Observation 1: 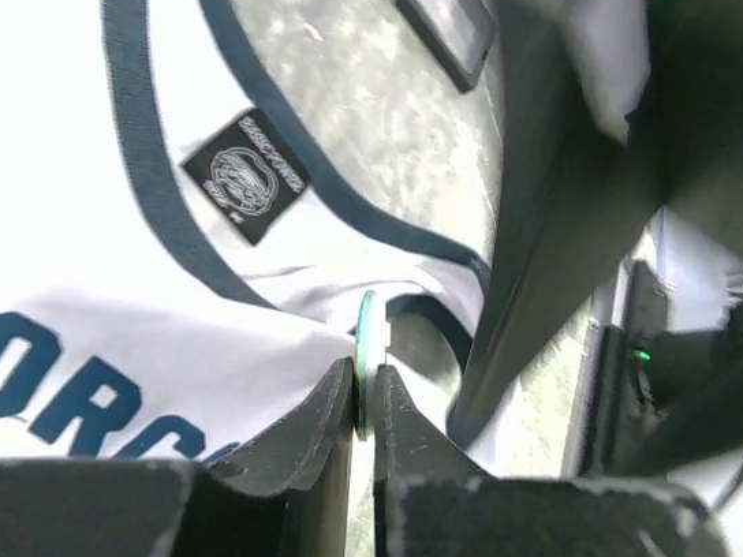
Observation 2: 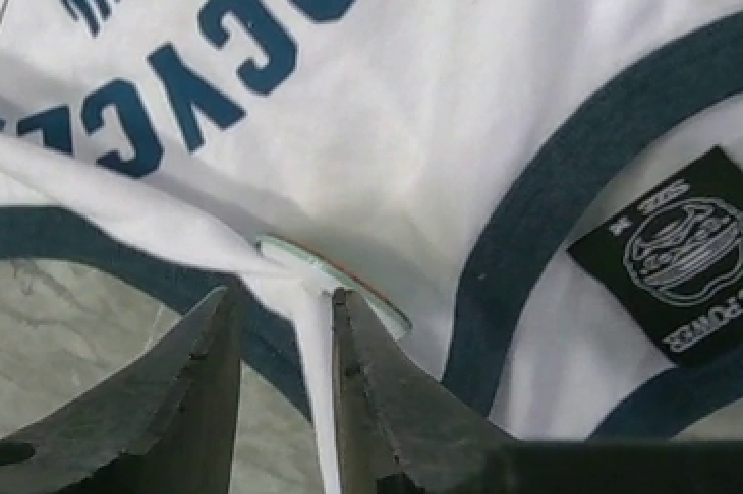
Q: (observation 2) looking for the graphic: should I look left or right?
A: Right.
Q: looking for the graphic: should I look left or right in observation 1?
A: Left.
